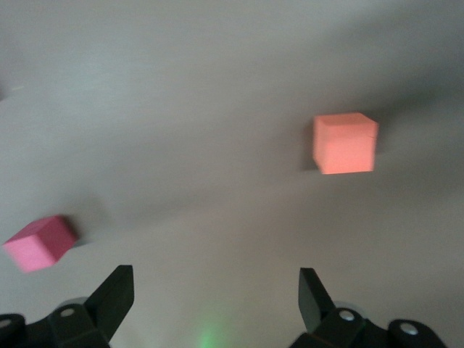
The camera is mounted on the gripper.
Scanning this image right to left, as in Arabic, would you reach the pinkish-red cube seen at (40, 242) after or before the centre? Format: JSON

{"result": "after"}

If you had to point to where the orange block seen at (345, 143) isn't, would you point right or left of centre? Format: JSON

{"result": "left"}

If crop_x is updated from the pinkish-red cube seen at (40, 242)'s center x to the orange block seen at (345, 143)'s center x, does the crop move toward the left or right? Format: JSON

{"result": "right"}

